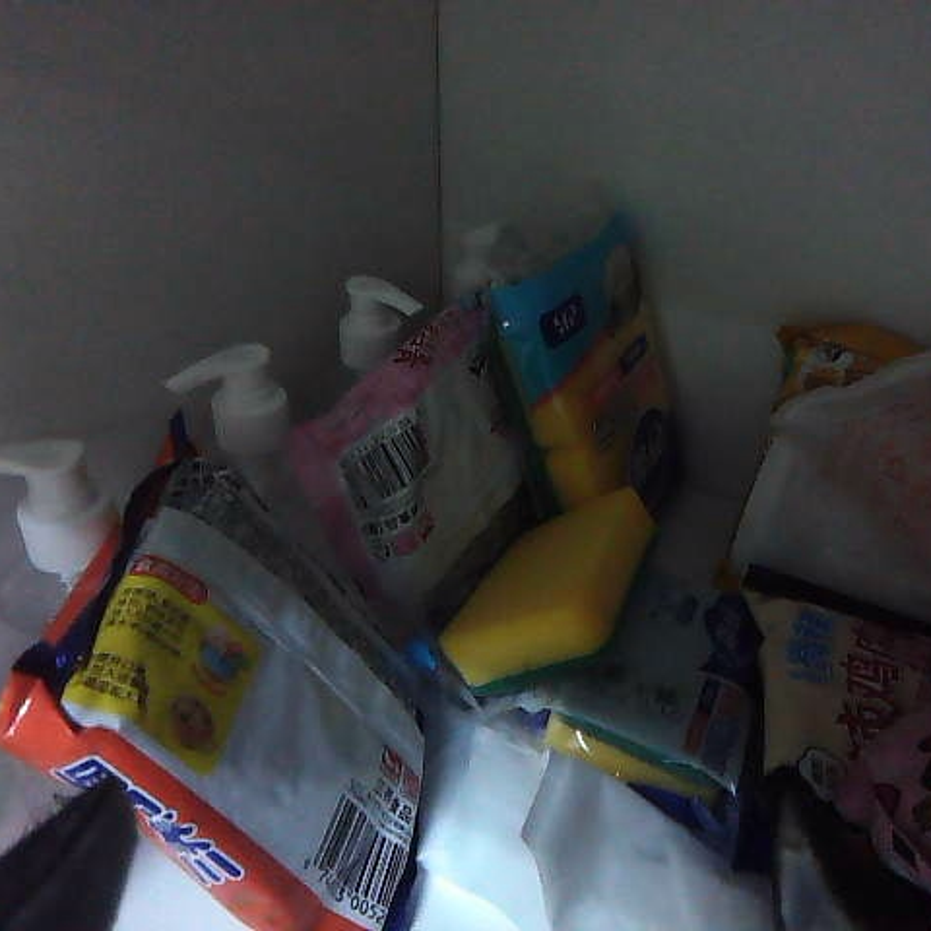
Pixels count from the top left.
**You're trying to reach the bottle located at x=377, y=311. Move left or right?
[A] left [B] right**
[A] left

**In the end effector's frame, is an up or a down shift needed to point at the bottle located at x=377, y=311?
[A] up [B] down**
[B] down

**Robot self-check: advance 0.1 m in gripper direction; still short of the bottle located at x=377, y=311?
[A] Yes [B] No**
[A] Yes

